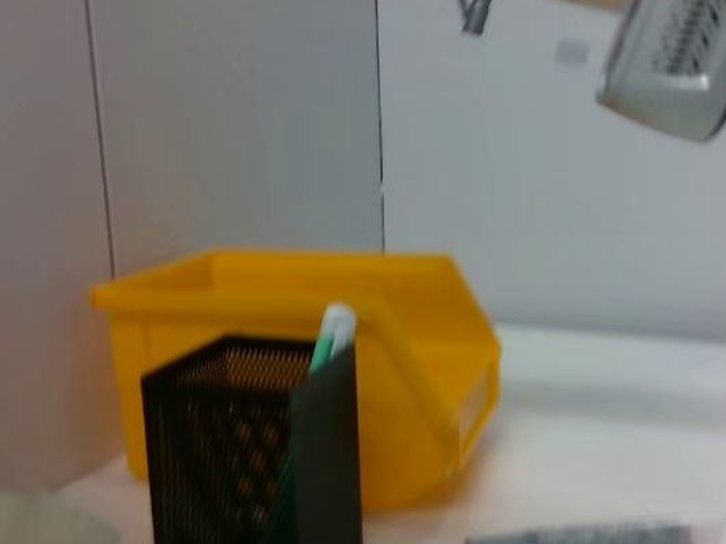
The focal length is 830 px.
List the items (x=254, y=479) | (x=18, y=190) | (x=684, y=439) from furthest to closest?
1. (x=684, y=439)
2. (x=18, y=190)
3. (x=254, y=479)

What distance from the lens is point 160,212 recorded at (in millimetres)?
586

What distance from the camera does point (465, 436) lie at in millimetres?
476

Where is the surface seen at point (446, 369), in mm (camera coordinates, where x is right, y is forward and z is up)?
(56, 555, -65)

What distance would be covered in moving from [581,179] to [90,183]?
1.597ft

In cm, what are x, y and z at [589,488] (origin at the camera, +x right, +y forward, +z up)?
(13.2, 49.1, -12.7)

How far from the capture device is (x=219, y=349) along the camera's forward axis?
1.362 feet

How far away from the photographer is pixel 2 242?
47.2 centimetres

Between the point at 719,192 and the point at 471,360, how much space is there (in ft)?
1.22

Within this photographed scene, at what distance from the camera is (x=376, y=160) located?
0.89m

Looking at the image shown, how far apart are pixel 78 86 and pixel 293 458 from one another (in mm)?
296

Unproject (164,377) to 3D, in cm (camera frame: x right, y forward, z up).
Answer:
(-8.8, 37.2, -4.7)

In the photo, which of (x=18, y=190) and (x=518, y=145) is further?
(x=518, y=145)

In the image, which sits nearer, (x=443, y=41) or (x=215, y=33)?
(x=215, y=33)

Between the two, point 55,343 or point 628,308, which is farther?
point 628,308

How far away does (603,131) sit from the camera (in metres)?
0.80

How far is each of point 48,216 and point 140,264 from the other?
85mm

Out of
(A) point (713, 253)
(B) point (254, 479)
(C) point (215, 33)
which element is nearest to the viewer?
(B) point (254, 479)

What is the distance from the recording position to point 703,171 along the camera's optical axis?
78.0cm

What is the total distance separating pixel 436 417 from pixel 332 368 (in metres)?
0.09

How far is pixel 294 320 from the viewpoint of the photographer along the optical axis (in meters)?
0.45

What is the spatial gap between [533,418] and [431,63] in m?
0.41

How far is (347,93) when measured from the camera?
822 mm
